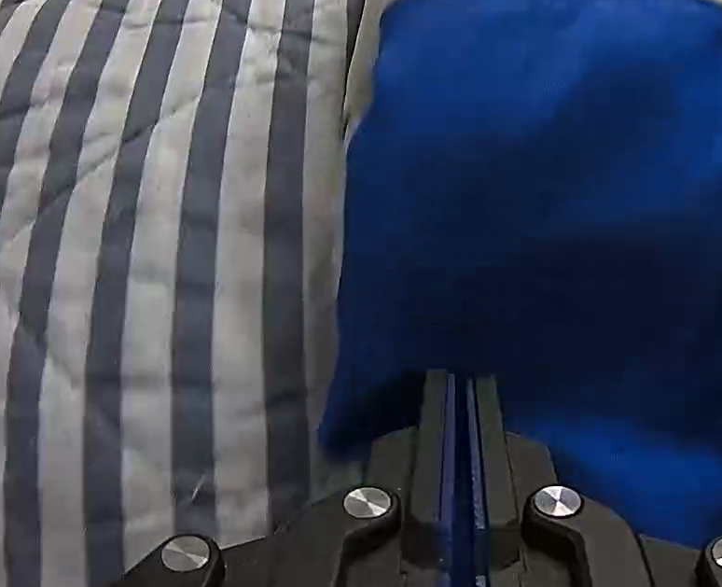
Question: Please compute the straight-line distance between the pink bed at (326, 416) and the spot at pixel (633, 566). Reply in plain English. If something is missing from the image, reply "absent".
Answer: absent

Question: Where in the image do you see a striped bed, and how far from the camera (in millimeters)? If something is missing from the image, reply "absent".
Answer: (27, 177), 151 mm

